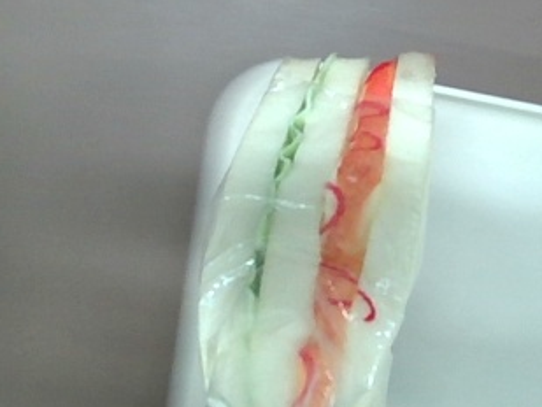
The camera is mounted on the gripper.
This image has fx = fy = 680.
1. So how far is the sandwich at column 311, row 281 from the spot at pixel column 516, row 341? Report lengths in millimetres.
194
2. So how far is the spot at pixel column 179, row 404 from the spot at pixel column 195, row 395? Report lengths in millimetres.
10
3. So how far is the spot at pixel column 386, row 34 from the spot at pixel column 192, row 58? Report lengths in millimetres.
82
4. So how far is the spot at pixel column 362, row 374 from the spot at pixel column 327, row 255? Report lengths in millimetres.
25
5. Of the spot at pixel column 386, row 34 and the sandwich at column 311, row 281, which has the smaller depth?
sandwich at column 311, row 281
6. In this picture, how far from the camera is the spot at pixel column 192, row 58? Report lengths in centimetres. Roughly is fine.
29
